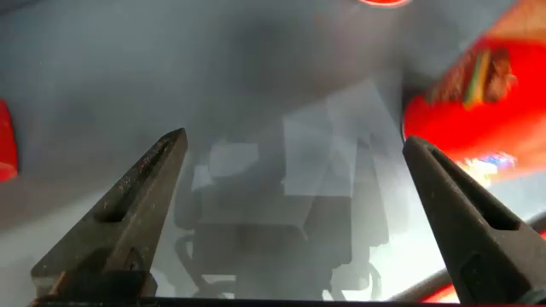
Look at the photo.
**Question:** camera to the spot at <170, 66> longer than camera to the red can at <478, 94>?
**Answer:** yes

**Question:** please estimate depth for the spot at <447, 16>
Round it.
**Answer:** 21 cm

**Question:** What depth does the camera see the spot at <404, 193> at? Round it.
**Answer:** 17 cm

**Question:** Depth estimate for the spot at <511, 78>, please. Round it.
**Answer:** 11 cm

**Question:** quick q: the spot at <525, 157> farther from cam than the spot at <413, 265>?
**Answer:** no

**Question:** What's the distance from my viewpoint to the spot at <252, 258>? Round it.
**Answer:** 16 cm

**Question:** I need the actual distance from the spot at <447, 16> to the red can at <478, 94>, not the on-screen one. Round it.
**Answer:** 12 cm

**Question:** What's the straight distance from the spot at <511, 78> over to the spot at <170, 66>? Round it.
**Answer:** 19 cm

